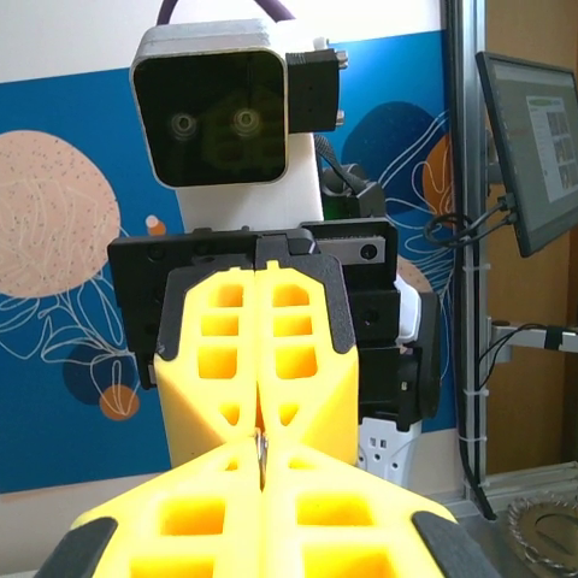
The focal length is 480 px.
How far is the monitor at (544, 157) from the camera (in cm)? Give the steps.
Real size: about 22.7 cm
Opposite edges: (524, 60), (561, 234)
Size in the image = sqrt((561 - 524)^2 + (234 - 60)^2) = 178 px
Distance = focal length * real size / size in the image = 480 * 22.7 / 178 = 61.2 cm
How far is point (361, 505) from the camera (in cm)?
7.0
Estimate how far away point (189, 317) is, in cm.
13.0
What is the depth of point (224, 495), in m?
0.07
